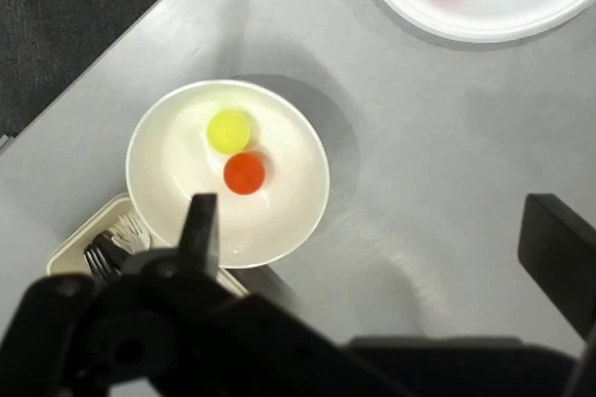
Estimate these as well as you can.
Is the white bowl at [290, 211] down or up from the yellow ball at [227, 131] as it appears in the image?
down

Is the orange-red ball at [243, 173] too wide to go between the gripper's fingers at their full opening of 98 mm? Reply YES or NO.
NO

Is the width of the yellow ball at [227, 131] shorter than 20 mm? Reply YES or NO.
NO

